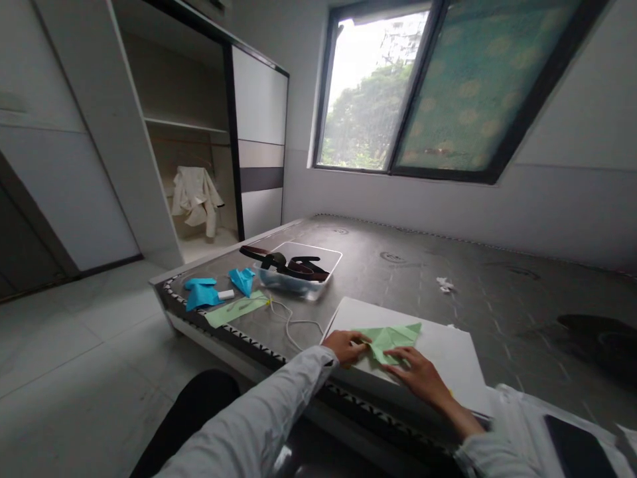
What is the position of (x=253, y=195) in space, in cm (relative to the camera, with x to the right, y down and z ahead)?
(-54.0, -47.7, 166.3)

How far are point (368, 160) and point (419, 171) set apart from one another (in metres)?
1.061

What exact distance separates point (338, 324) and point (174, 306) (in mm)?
689

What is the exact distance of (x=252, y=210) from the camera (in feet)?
5.677

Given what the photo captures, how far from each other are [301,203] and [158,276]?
139.0cm

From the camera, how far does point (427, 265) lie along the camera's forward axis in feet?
3.764

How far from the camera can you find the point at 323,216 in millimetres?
1899

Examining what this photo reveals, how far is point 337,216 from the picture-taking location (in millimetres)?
1906

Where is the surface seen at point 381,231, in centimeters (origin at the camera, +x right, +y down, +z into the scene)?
(49.0, -8.2, 164.3)

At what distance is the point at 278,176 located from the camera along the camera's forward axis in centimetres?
185.8

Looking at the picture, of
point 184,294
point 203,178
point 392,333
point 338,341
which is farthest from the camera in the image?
point 203,178

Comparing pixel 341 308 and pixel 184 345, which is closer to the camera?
pixel 341 308

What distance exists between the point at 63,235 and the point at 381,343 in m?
1.928

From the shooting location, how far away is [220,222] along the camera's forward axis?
2136mm

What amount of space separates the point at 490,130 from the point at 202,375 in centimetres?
197.5

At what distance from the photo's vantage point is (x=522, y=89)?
3.662 ft

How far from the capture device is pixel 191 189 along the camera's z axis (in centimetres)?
135.9

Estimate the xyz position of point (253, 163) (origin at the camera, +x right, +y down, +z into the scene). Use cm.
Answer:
(-49.2, -76.0, 150.0)

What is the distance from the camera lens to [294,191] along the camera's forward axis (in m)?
1.945

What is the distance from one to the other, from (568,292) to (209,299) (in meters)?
1.549

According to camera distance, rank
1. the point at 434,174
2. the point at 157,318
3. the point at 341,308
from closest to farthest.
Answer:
the point at 341,308
the point at 157,318
the point at 434,174

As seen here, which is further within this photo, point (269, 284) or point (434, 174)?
point (434, 174)

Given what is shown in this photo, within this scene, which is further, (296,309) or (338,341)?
(296,309)
